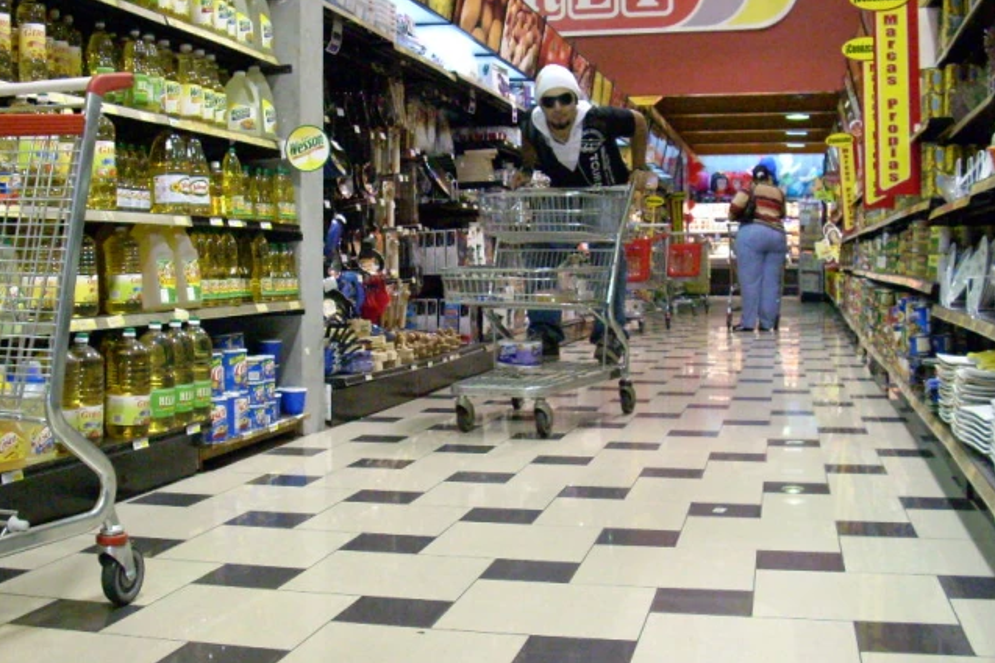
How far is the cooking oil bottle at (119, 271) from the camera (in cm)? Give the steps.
Opposite edges: (120, 227), (123, 313)
True size: about 27.2 cm
Size in pixels = sqrt((123 - 120)^2 + (313 - 227)^2) = 86 px
Focal length: about 1120 px
Distance = focal length * true size / size in pixels = 1120 * 27.2 / 86 = 354.2 cm
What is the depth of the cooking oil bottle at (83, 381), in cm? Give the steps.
Opposite edges: (87, 333), (83, 436)
True size: about 30.4 cm
Size in pixels = sqrt((87 - 83)^2 + (436 - 333)^2) = 103 px
Distance = focal length * true size / size in pixels = 1120 * 30.4 / 103 = 330.6 cm
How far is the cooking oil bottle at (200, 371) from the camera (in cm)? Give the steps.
Opposite edges: (197, 319), (205, 424)
True size: about 36.2 cm
Size in pixels = sqrt((205 - 197)^2 + (424 - 319)^2) = 105 px
Distance = focal length * true size / size in pixels = 1120 * 36.2 / 105 = 386.1 cm
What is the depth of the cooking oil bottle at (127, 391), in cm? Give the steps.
Opposite edges: (128, 328), (127, 440)
True size: about 35.2 cm
Size in pixels = sqrt((128 - 127)^2 + (440 - 328)^2) = 112 px
Distance = focal length * true size / size in pixels = 1120 * 35.2 / 112 = 352.0 cm
